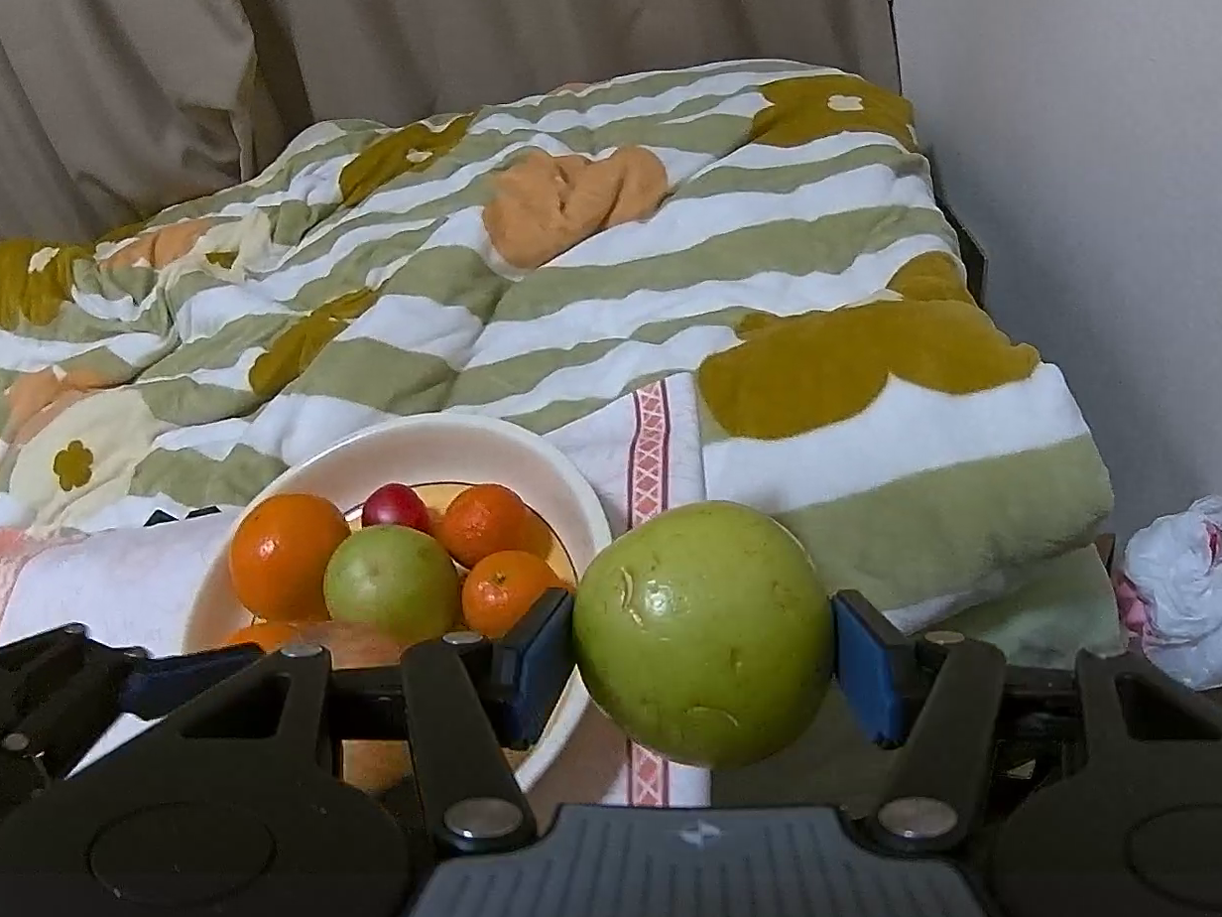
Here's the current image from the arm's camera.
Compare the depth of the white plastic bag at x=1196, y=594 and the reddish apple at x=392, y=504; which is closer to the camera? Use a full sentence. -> Looking at the white plastic bag at x=1196, y=594 and the reddish apple at x=392, y=504, what sits nearer the lens is the reddish apple.
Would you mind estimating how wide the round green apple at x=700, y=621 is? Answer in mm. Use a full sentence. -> To fit around the round green apple at x=700, y=621, the fingers should spread 45 mm.
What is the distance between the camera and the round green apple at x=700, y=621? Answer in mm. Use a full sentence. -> The range from the camera to the round green apple at x=700, y=621 is 118 mm.
